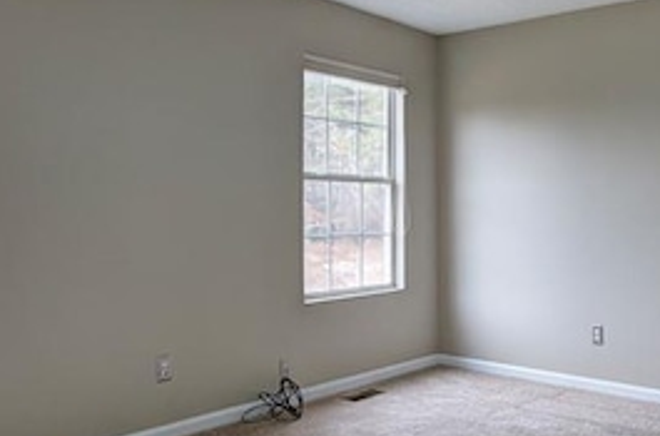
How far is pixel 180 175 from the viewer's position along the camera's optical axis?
395cm

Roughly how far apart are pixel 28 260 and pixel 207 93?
48.0 inches

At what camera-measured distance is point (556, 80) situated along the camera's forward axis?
15.4 ft

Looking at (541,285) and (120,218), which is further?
(541,285)

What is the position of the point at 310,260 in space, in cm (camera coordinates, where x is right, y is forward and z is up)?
(-9, 463, -26)

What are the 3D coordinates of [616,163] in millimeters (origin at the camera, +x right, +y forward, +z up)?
(1793, 4386, 343)

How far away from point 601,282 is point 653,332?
0.45 meters

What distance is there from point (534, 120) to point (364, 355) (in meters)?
1.92

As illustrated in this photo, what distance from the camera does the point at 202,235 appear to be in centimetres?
404

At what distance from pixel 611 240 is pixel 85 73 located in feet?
10.0

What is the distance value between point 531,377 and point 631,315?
2.79 feet

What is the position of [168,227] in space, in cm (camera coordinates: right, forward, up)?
(-78, 391, -5)

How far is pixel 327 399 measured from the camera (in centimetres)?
457

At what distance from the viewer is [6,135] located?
11.0 feet

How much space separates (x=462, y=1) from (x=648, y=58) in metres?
1.20

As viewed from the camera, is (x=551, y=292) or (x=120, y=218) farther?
(x=551, y=292)

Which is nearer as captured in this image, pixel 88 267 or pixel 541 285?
pixel 88 267

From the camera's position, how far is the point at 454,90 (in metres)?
5.30

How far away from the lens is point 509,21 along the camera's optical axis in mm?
4917

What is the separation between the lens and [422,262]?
209 inches

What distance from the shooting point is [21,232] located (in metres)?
3.41
